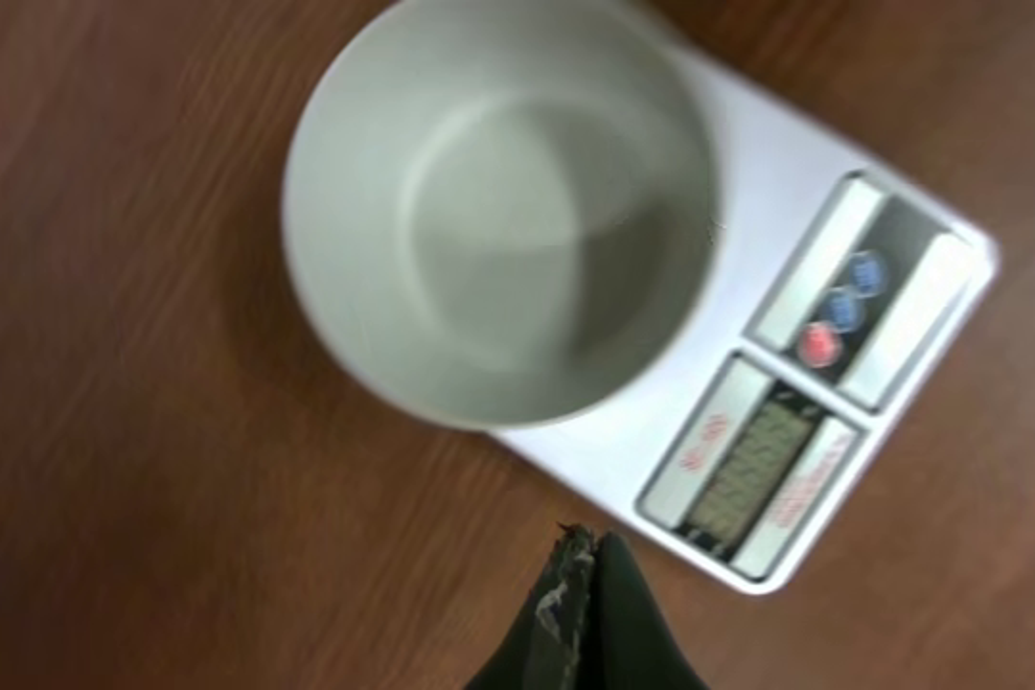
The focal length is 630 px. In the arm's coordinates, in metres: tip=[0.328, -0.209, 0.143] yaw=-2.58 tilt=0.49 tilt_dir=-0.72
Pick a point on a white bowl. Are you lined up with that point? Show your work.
White bowl: at (503, 194)
Going straight down, the gripper lands at: (656, 445)
Gap right in the picture ≈ -0.051 m
Gap up in the picture ≈ 0.085 m
Picture right, in the arm's axes = (cos(yaw), sin(yaw)) = (cos(-2.58), sin(-2.58)) = (-0.846, -0.533)
Picture up, in the arm's axes = (-sin(yaw), cos(yaw)) = (0.533, -0.846)
Move = gap right * picture right + gap up * picture up = -0.051 * (-0.846, -0.533) + 0.085 * (0.533, -0.846) = (0.088, -0.045) m
Target = tip + move = (0.328, -0.209) + (0.088, -0.045) = (0.416, -0.254) m
Distance to move = sqrt(0.088^2 + (-0.045)^2) = 0.099 m
Lined up (within 0.02 m)? 0.099 >= 0.02, so no
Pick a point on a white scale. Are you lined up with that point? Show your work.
White scale: at (725, 451)
Going straight down, the gripper lands at: (656, 445)
Gap right in the picture ≈ 0.024 m
Gap up in the picture ≈ -0.002 m
Picture right, in the arm's axes = (cos(yaw), sin(yaw)) = (cos(-2.58), sin(-2.58)) = (-0.846, -0.533)
Picture up, in the arm's axes = (-sin(yaw), cos(yaw)) = (0.533, -0.846)
Move = gap right * picture right + gap up * picture up = 0.024 * (-0.846, -0.533) + (-0.002) * (0.533, -0.846) = (-0.021, -0.011) m
Target = tip + move = (0.328, -0.209) + (-0.021, -0.011) = (0.307, -0.220) m
Distance to move = sqrt((-0.021)^2 + (-0.011)^2) = 0.024 m
Lined up (within 0.02 m)? 0.024 >= 0.02, so no
